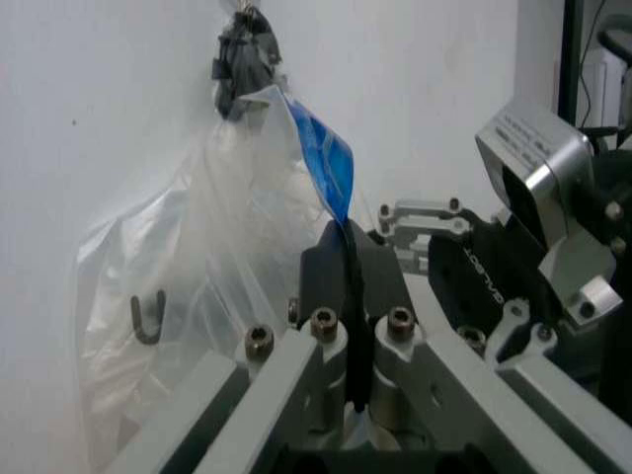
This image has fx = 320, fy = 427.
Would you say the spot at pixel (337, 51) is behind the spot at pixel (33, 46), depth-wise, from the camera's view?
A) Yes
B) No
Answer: A
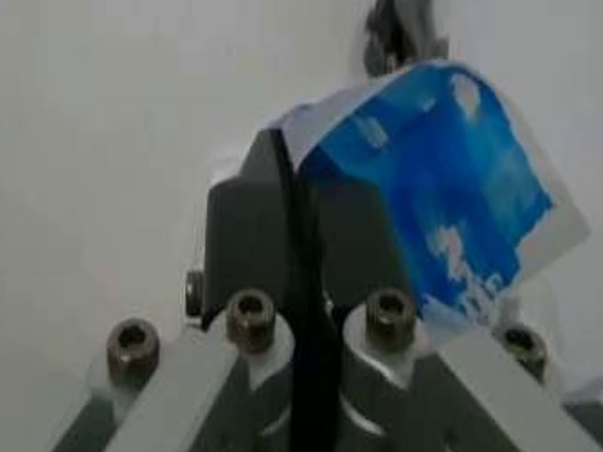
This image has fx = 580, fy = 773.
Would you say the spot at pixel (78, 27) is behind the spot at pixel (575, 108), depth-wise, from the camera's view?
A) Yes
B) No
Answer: B
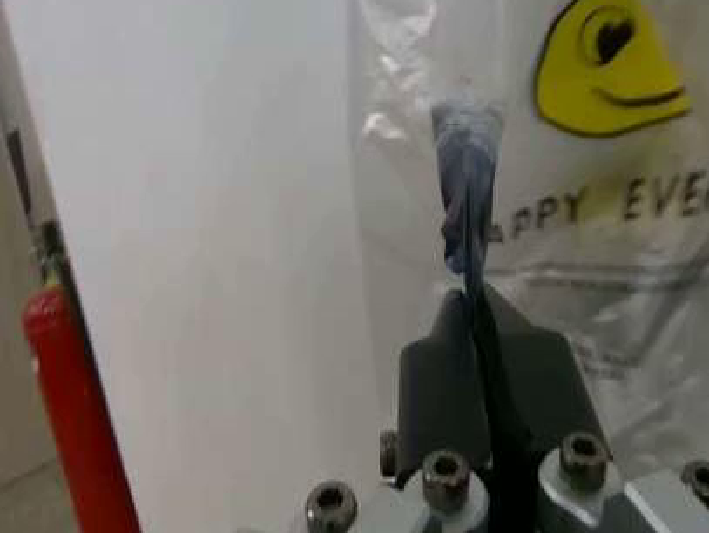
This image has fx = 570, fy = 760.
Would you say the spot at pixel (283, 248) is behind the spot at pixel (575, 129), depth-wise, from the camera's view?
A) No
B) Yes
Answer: B
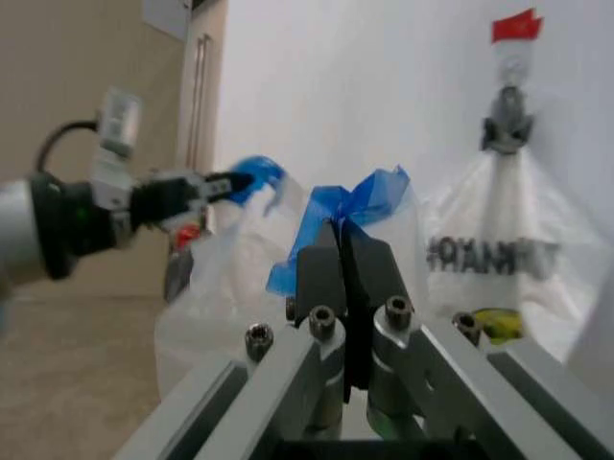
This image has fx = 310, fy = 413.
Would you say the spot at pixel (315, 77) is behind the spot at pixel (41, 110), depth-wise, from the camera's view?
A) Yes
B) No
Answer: B
